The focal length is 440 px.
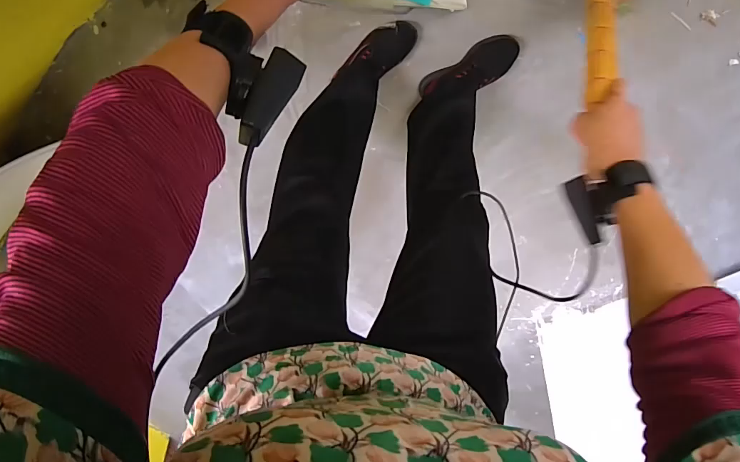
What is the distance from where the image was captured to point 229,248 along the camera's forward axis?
1.361m

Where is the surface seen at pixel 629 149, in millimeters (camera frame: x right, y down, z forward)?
(266, -84, 391)

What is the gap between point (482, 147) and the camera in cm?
101.1

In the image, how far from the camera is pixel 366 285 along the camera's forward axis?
1.285 metres

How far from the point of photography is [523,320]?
4.677 ft

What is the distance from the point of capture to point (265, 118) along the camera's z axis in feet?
0.968

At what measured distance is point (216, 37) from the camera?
0.839ft

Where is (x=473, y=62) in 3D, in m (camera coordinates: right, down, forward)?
(0.201, -0.343, 0.825)

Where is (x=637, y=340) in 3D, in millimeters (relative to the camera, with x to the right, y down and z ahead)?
(198, 88, 281)

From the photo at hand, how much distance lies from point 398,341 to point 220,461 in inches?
14.24

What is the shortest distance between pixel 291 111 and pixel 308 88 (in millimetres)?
72

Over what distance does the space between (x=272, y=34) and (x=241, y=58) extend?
0.676 meters

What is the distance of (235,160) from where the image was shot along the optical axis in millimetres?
1149

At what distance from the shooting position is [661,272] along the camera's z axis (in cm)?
27.6

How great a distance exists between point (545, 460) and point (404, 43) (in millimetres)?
798

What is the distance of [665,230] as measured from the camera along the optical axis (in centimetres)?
28.6
